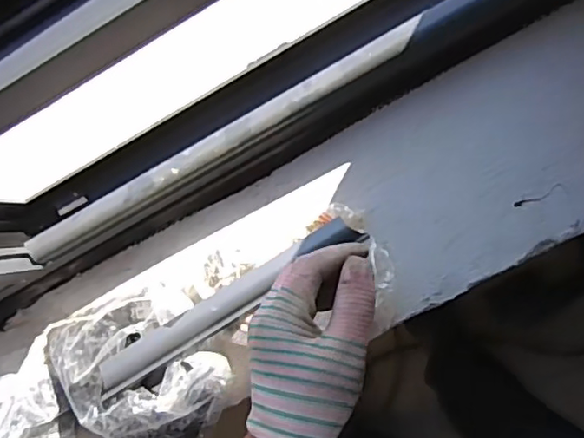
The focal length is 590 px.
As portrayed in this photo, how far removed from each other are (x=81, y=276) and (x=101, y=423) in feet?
0.543

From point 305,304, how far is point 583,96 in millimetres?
371

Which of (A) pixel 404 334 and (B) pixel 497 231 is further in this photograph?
(A) pixel 404 334

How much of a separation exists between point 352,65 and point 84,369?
0.384m

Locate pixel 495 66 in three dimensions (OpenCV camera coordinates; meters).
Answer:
(0.196, -0.145, 0.582)

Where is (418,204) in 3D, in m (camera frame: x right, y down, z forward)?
(0.127, -0.014, 0.596)

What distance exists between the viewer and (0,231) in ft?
1.888

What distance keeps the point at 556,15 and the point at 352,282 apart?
0.371 metres

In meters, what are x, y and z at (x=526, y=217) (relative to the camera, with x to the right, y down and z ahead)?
(0.228, -0.001, 0.576)

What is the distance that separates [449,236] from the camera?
591 mm

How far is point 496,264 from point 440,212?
76 mm

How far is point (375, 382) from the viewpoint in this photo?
133.4 cm

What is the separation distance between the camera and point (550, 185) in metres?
0.574

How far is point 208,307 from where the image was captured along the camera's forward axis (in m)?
0.555

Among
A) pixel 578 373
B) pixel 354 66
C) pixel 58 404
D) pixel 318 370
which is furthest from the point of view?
pixel 578 373

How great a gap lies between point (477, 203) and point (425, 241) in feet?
0.204

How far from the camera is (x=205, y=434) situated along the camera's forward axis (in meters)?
0.587

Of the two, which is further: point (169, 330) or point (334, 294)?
point (169, 330)

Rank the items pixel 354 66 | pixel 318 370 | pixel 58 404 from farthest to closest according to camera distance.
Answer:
pixel 58 404, pixel 354 66, pixel 318 370

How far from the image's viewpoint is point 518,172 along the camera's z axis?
1.893 ft

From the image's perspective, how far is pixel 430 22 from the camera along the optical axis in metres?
0.533

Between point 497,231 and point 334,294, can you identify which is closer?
point 334,294

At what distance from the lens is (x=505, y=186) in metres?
0.579
